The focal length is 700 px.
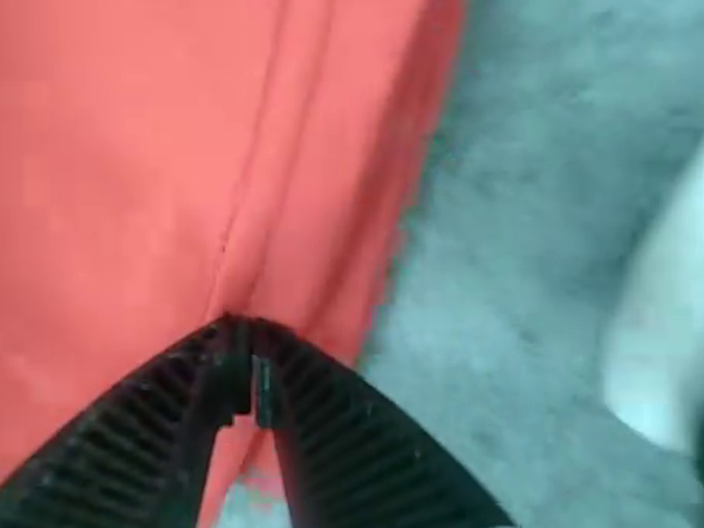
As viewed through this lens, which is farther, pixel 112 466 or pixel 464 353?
pixel 464 353

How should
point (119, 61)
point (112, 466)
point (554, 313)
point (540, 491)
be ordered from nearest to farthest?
1. point (112, 466)
2. point (119, 61)
3. point (554, 313)
4. point (540, 491)

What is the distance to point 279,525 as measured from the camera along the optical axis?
0.17 metres

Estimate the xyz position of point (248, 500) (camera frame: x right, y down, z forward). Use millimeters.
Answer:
(-25, 57, 169)

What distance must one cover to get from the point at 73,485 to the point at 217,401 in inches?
1.32

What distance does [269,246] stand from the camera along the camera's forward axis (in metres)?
0.13

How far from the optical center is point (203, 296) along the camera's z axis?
13.9 centimetres

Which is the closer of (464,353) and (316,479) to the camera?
(316,479)

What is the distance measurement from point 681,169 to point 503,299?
40 mm

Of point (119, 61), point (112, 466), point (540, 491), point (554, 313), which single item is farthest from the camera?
point (540, 491)

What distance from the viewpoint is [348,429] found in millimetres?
103

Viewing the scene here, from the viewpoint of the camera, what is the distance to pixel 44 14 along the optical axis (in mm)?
118

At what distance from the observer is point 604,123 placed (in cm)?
13.0

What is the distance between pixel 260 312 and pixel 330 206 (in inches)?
1.03

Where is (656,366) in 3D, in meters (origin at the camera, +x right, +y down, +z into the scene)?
(0.055, 0.018, 0.133)

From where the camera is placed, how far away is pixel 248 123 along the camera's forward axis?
0.409 feet

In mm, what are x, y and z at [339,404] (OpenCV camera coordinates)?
(-2, 22, 109)

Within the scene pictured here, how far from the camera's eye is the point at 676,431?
13.0 cm

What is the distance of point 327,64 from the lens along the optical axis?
0.12 m

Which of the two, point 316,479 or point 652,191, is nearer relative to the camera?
point 316,479

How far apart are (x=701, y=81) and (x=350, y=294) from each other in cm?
7.3

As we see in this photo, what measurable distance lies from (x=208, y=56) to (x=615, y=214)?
8.1cm

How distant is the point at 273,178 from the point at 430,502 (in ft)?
0.21
